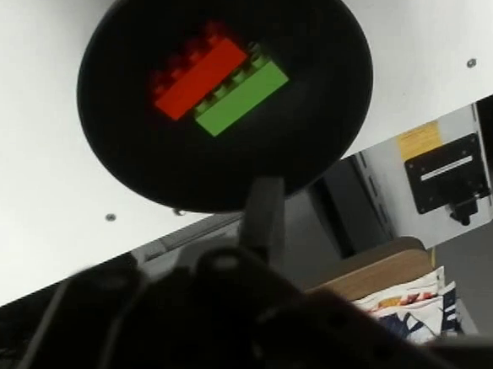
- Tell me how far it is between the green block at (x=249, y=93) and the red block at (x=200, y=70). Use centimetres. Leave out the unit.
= 3.7
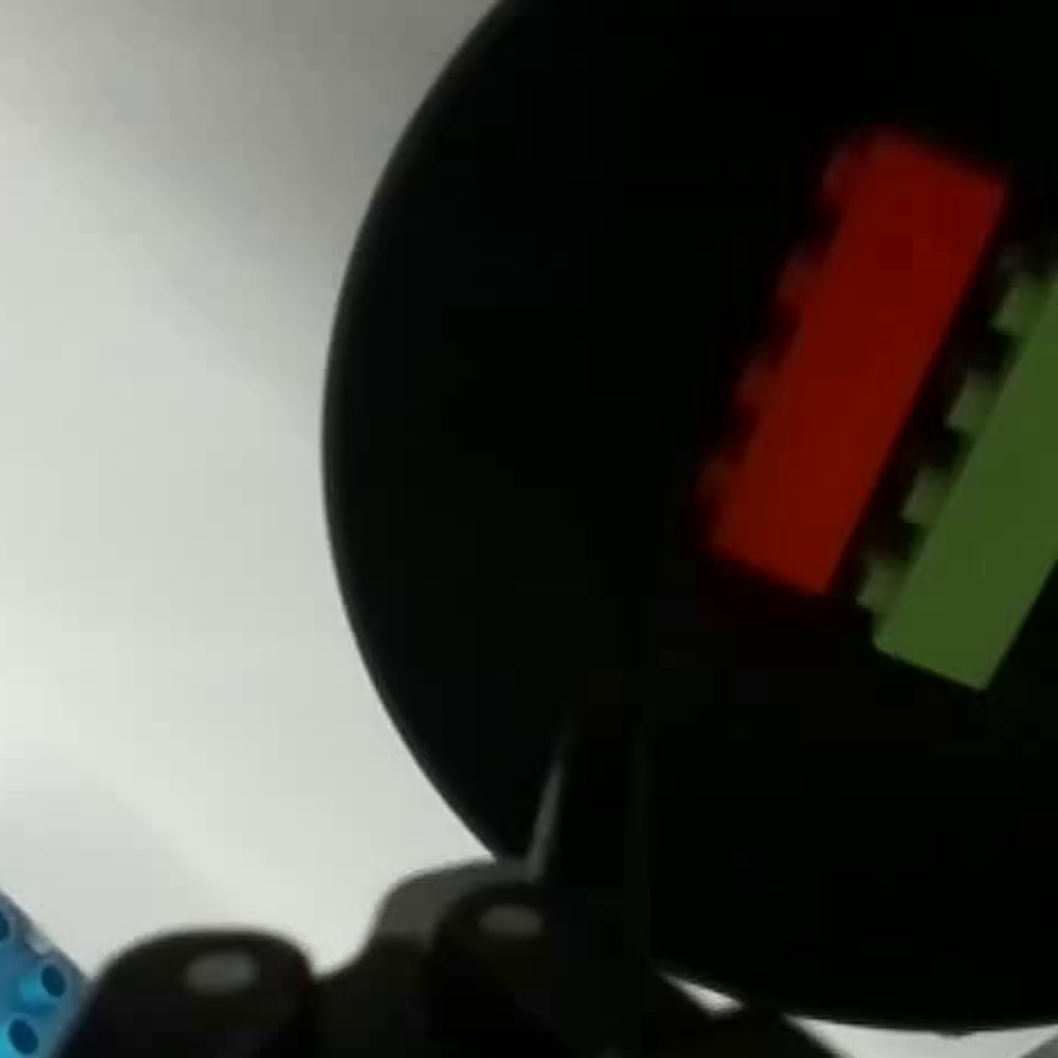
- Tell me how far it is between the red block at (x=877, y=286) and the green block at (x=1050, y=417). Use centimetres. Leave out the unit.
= 3.0
